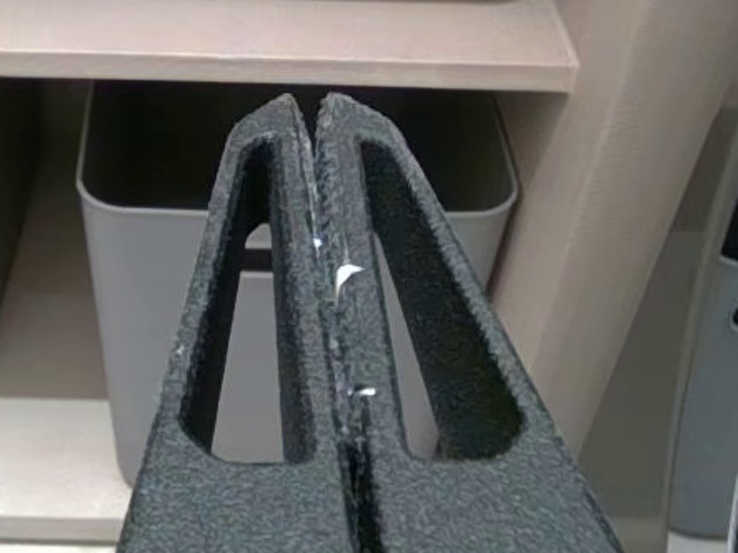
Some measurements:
Prompt: Estimate how far pixel (498, 140) lies from pixel (82, 422) in the physical scene.
Response: About 42.0 cm.

Prompt: Relative to the camera, is pixel (633, 277) nearer than pixel (82, 422)?
Response: Yep.

Prompt: For this image, determine the depth of pixel (650, 54).
Response: About 51.3 cm.

Prompt: Quick one: depth of pixel (643, 107)?
Response: About 53.3 cm.

Prompt: Is it pixel (120, 257) or pixel (55, 303) that's farther from the camera?
Response: Pixel (55, 303).

Prompt: Next, the distance between pixel (120, 257) and pixel (55, 303).
Response: About 31.8 cm.

